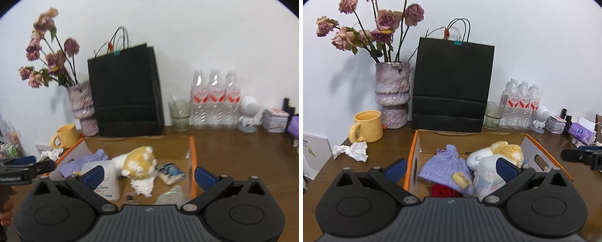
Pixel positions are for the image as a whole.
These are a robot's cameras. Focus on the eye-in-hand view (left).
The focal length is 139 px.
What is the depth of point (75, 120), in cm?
72.8
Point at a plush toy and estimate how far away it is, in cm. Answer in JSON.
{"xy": [139, 165], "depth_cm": 25.6}
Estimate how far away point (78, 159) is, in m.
0.333
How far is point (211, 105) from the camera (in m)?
0.464
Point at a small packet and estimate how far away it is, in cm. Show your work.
Location: (171, 173)
Endpoints: (162, 181), (176, 166)
Size in the image = √((176 − 162)² + (181 − 166)²) = 21 px
Physical size ≈ 4.6 cm
Distance = focal length × physical size ÷ size in the image = 139 × 4.6 ÷ 21 = 30.4 cm
